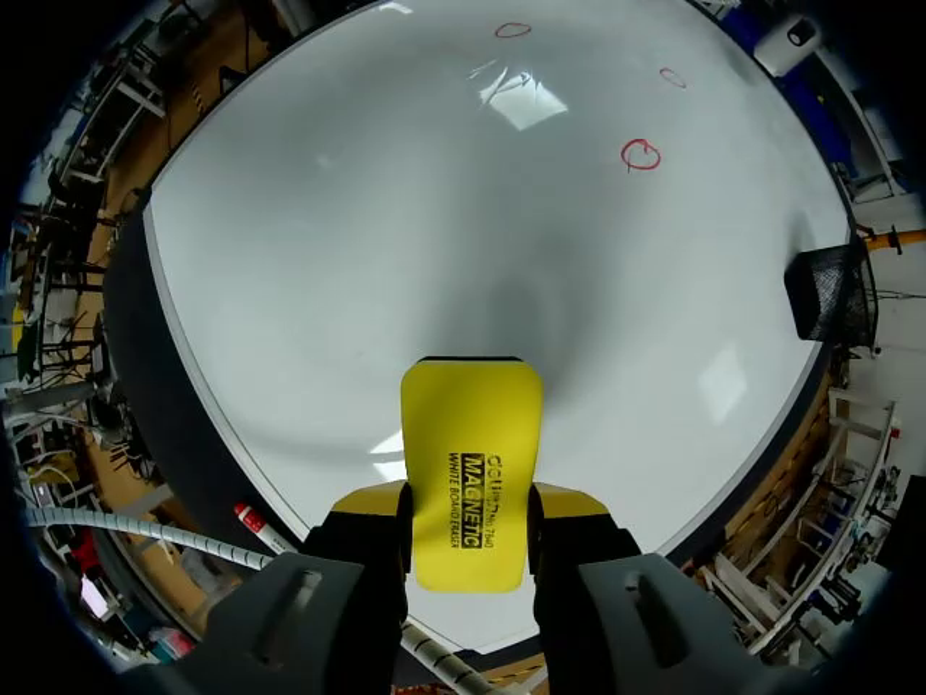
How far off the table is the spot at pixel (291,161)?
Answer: 0 mm
